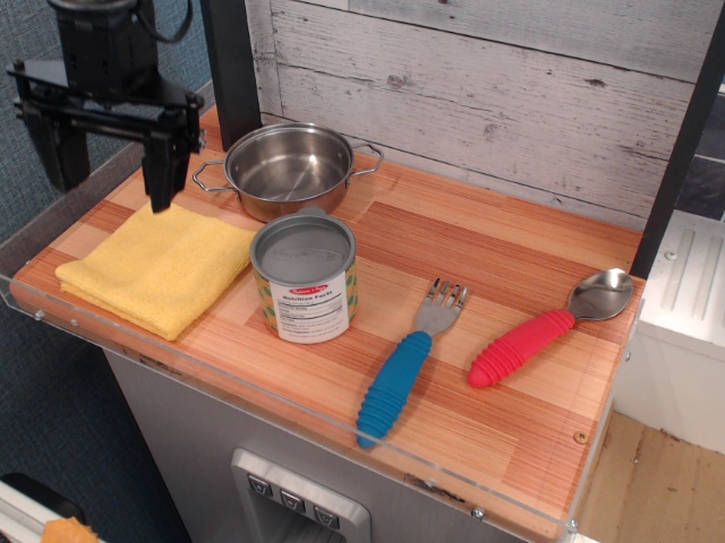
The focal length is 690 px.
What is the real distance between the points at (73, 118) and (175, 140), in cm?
5.7
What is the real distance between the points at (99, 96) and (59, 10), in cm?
4.3
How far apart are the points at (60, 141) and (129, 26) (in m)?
0.076
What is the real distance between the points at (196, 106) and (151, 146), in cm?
3.1
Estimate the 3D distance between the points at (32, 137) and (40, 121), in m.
0.012
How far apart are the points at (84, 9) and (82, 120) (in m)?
0.069
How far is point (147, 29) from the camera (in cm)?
34.9
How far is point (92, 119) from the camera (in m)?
0.355
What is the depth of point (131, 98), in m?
0.337
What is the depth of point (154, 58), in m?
0.363
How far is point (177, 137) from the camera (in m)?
0.351
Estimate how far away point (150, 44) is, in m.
0.355
